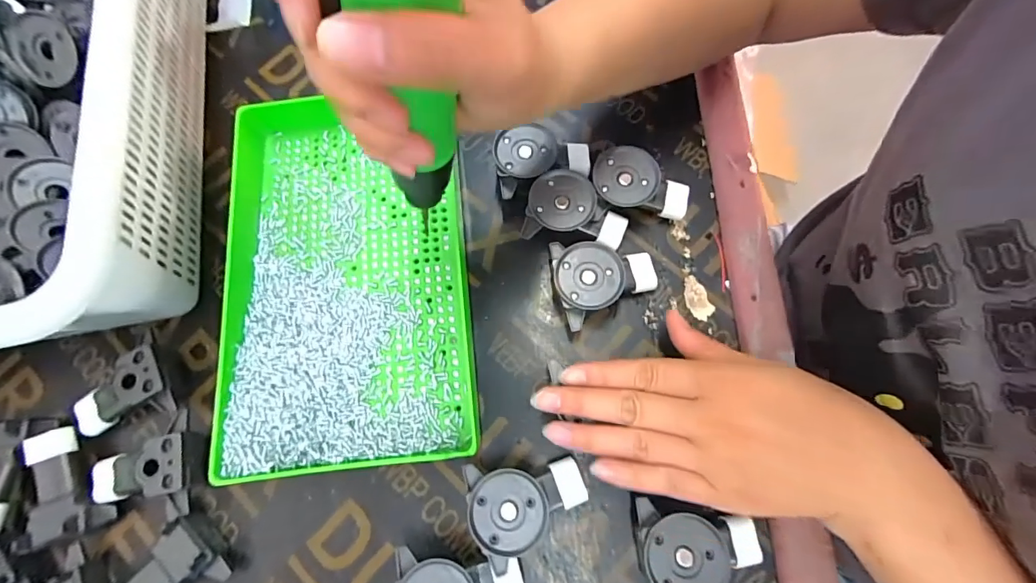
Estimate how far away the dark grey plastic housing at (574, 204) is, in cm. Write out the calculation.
Opposite edges: (523, 220), (628, 220)
Actual span ~ 7.0 cm
Span in pixels = 628 - 523 = 105 px
Focal length ~ 440 px
Distance = focal length * actual span / span in pixels = 440 * 7.0 / 105 = 29.3 cm
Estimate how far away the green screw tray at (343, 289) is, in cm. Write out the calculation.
Opposite edges: (320, 95), (320, 473)
Actual span ~ 24.7 cm
Span in pixels = 473 - 95 = 378 px
Distance = focal length * actual span / span in pixels = 440 * 24.7 / 378 = 28.8 cm
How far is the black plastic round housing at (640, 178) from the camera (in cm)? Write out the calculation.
Opposite edges: (592, 168), (689, 192)
Actual span ~ 6.8 cm
Span in pixels = sqrt((689 - 592)**2 + (192 - 168)**2) = 100 px
Distance = focal length * actual span / span in pixels = 440 * 6.8 / 100 = 29.9 cm
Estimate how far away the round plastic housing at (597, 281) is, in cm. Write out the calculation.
Opposite edges: (552, 285), (658, 285)
Actual span ~ 6.8 cm
Span in pixels = 658 - 552 = 106 px
Distance = focal length * actual span / span in pixels = 440 * 6.8 / 106 = 28.2 cm
